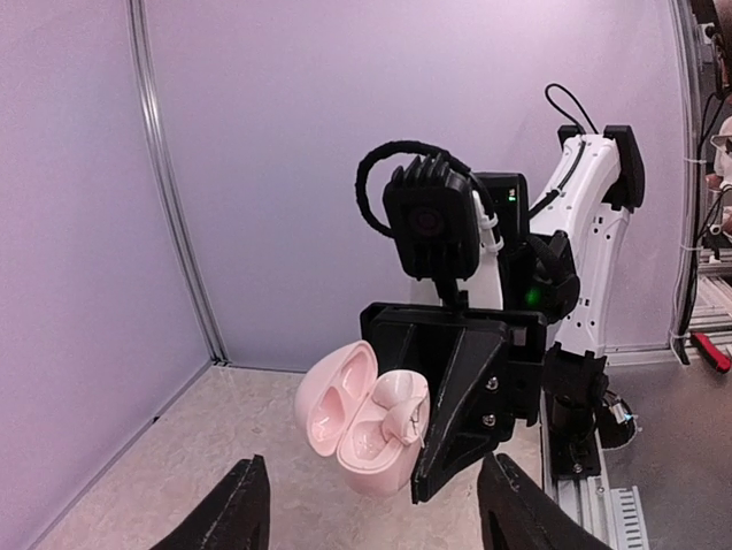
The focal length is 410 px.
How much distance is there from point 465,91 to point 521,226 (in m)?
0.421

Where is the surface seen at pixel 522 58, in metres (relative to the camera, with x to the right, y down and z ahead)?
(0.246, -0.342, 0.546)

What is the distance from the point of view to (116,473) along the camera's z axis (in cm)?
56.5

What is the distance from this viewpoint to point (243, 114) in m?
0.712

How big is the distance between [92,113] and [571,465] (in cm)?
99.6

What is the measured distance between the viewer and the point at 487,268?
0.198 metres

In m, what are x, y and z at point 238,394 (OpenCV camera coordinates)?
(-0.258, 0.240, 0.771)

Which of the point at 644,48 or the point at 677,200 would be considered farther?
the point at 677,200

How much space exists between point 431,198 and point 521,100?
1.729ft

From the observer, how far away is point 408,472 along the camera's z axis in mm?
132

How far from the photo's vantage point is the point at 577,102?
54.2 centimetres

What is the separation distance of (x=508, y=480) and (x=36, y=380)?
726 mm

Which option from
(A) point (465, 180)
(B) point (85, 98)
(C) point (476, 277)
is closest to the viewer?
(A) point (465, 180)

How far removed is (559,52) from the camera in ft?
1.720

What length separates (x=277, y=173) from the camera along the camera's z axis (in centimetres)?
74.0

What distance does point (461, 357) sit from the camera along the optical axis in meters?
0.173

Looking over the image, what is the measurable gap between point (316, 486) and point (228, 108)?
0.681 metres

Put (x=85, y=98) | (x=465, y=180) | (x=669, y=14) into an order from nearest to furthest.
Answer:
(x=465, y=180) < (x=669, y=14) < (x=85, y=98)

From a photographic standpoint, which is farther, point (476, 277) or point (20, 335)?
point (20, 335)

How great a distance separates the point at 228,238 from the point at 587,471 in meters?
0.779

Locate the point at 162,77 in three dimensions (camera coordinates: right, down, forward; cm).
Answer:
(-43.6, -42.2, 72.6)

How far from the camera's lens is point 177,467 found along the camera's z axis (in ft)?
1.902

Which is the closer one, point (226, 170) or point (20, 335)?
point (20, 335)
